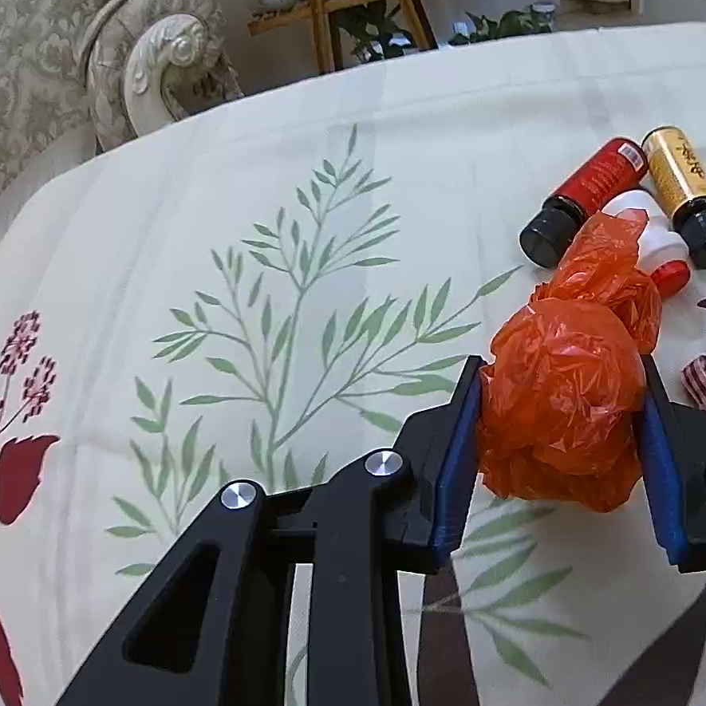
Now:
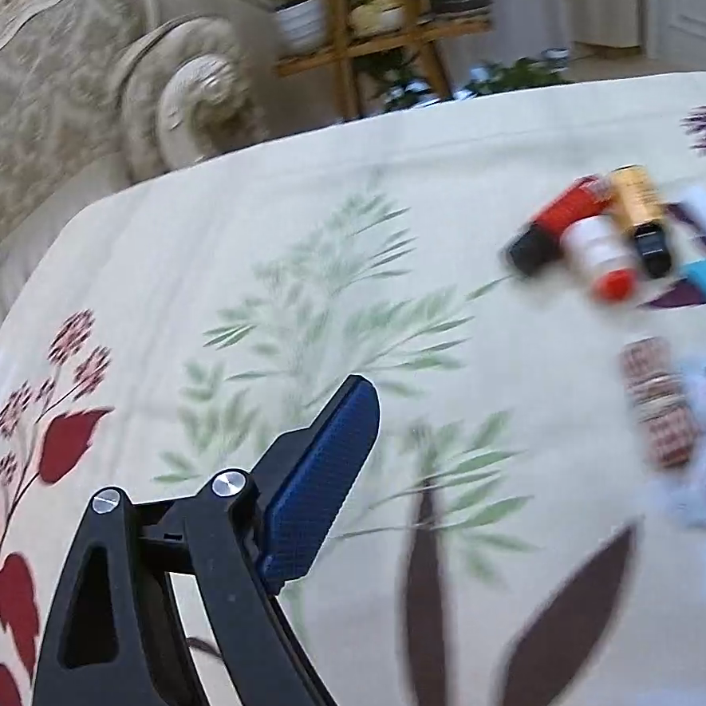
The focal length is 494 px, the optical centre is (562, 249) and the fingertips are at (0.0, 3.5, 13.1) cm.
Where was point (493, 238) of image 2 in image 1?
[500, 216]
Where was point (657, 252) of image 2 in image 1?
out of view
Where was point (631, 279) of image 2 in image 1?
[689, 272]
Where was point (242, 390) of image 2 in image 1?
[197, 419]
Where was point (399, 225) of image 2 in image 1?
[382, 198]
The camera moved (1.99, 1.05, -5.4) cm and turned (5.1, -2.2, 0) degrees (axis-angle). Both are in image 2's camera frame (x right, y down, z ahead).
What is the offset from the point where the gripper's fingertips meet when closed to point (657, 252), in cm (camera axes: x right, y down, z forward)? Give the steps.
In image 1: out of view, so can't triangulate
Depth by eye: about 23.5 cm
Right of the camera = (x - centre x) * depth / focal length = (657 - 562) * 23.5 / 494 = 4.5 cm
Down from the camera = (y - centre y) * depth / focal length = (252 - 249) * 23.5 / 494 = 0.1 cm
Offset = (right, down, depth) - fingertips = (4.5, 0.1, 23.5) - (0.0, 3.5, 13.1) = (4.5, -3.4, 10.4) cm
Between the fingers? no
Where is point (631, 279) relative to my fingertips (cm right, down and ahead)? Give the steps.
In image 1: (689, 272)
Lens distortion: small
Without the rotation = (689, 272) rotated by (-5.1, 2.2, 0) degrees = (711, 317)
Shift in x = 711 - 631 = 80 px
Pixels from centre = 711 - 562 = 149 px
Depth = (focal length * move right - pixels from centre * move ahead) / shift = (494 * 1.99 - 149 * (-5.4)) / 80 = (983.06 - (-804.6)) / 80 = 1787.66 / 80 = 22.3 cm
Right of the camera = (x - centre x) * depth / focal length = (631 - 562) * 22.3 / 494 = 3.1 cm
Down from the camera = (y - centre y) * depth / focal length = (279 - 249) * 22.3 / 494 = 1.4 cm
Offset = (right, down, depth) - fingertips = (3.1, 1.4, 22.3) - (0.0, 3.5, 13.1) = (3.1, -2.1, 9.2) cm
Between the fingers? no
